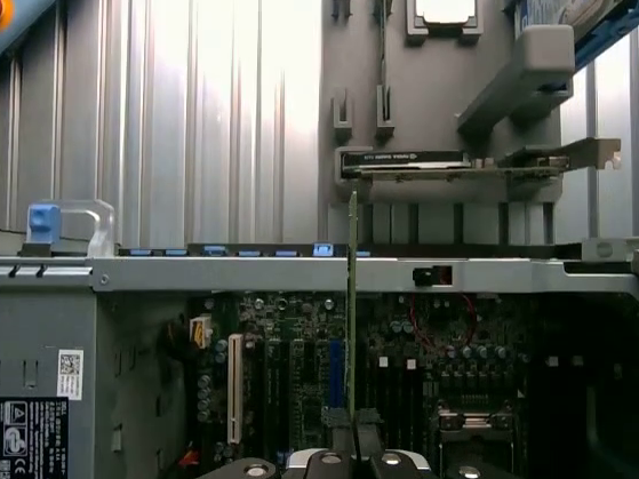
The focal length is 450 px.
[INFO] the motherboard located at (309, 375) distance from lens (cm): 37
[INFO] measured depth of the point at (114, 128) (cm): 41
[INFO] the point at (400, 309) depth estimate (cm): 37
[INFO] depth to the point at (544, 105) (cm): 37
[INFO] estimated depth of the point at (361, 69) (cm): 40
